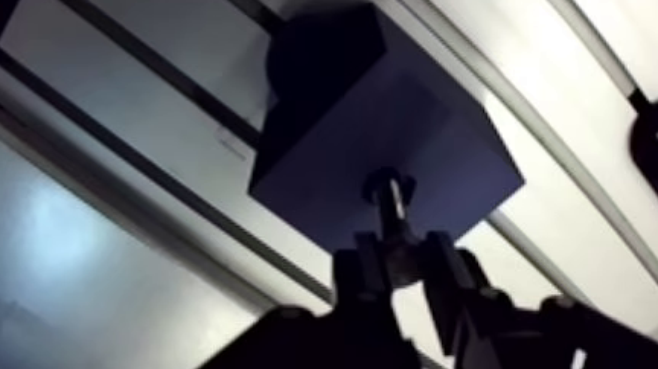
Range to the point at (101, 343) (millimetres)?
Answer: 342
Find the block. Give the pixel, then the depth in millimetres.
Answer: (372, 119), 200 mm
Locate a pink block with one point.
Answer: no pink block visible
